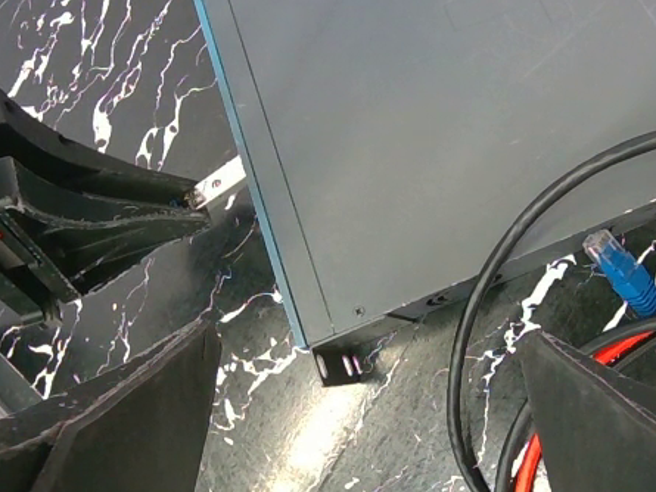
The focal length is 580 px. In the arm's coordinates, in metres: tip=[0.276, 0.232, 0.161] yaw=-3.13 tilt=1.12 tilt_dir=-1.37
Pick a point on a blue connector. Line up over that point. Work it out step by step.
Blue connector: at (628, 279)
Where the gripper would land: (464, 367)
Offset right in the picture ≈ 0.070 m
Offset up in the picture ≈ 0.033 m
Picture right, in the arm's axes = (cos(yaw), sin(yaw)) = (cos(-3.13), sin(-3.13)) = (-1.000, -0.012)
Picture up, in the arm's axes = (-sin(yaw), cos(yaw)) = (0.012, -1.000)
Move = offset right · picture right + offset up · picture up = 0.070 · (-1.000, -0.012) + 0.033 · (0.012, -1.000) = (-0.070, -0.034) m
Goal = tip + move = (0.276, 0.232) + (-0.070, -0.034) = (0.206, 0.198) m
Length of the move = √((-0.070)² + (-0.034)²) = 0.078 m
Lined up already (within 0.02 m)? 0.078 ≥ 0.02, so no
